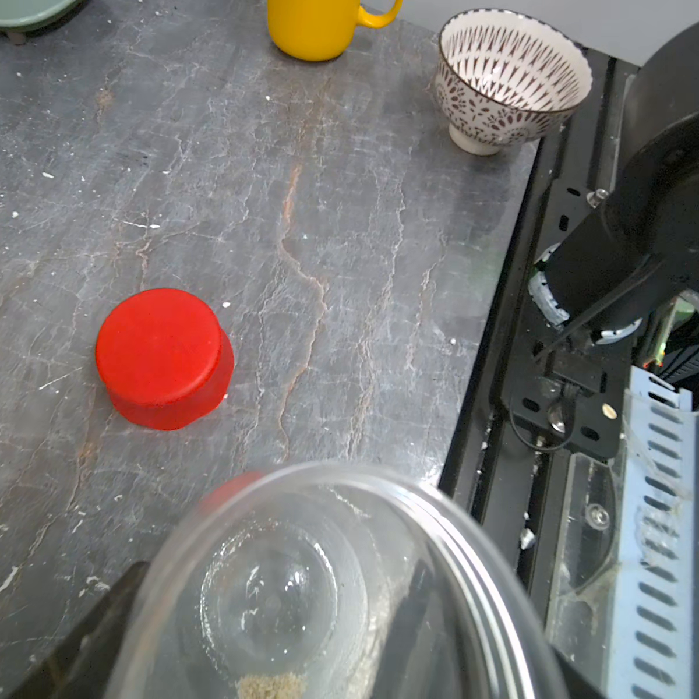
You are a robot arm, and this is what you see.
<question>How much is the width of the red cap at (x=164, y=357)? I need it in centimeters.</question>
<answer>6.4 centimeters</answer>
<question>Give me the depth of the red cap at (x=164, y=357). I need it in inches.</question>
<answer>7.9 inches</answer>
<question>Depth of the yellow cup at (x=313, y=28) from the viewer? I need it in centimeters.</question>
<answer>33.0 centimeters</answer>
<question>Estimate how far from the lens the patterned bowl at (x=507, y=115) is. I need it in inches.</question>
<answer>10.4 inches</answer>
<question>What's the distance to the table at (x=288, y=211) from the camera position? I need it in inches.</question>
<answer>11.3 inches</answer>
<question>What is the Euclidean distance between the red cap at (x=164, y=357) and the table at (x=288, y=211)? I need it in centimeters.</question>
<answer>14.5 centimeters</answer>
